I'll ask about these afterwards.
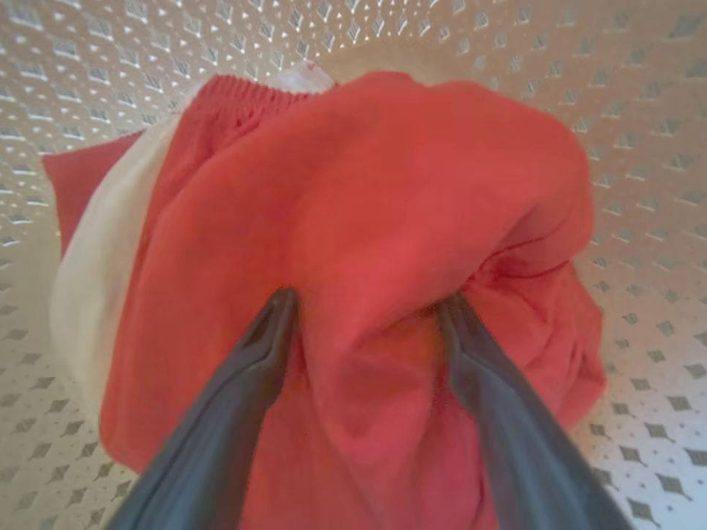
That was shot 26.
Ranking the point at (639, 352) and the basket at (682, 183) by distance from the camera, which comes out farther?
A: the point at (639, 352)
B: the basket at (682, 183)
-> A
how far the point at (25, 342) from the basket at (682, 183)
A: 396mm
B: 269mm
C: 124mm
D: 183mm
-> B
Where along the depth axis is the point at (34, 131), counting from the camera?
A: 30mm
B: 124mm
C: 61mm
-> B
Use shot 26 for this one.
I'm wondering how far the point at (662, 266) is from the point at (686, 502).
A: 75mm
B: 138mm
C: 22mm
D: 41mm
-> A
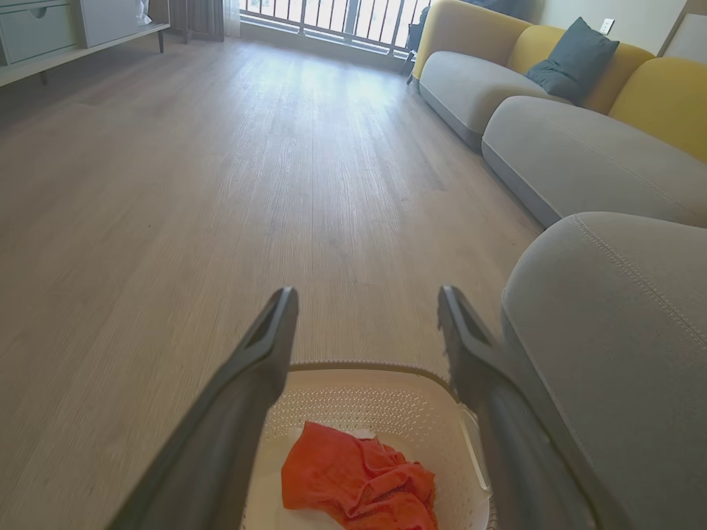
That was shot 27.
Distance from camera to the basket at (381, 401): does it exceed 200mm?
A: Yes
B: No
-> A
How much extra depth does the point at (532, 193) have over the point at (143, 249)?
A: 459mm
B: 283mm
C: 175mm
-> A
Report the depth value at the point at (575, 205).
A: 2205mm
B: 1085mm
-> B
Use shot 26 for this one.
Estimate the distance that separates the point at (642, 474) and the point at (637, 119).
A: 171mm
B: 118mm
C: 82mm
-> B
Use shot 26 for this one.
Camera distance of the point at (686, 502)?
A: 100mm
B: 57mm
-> A
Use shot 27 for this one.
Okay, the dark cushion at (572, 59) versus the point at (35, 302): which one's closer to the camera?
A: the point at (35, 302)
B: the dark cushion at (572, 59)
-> A
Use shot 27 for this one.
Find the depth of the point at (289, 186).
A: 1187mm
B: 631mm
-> A
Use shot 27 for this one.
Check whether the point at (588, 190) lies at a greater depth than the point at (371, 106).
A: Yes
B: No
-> B
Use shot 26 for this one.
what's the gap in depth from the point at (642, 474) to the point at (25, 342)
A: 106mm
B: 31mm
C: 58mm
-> C
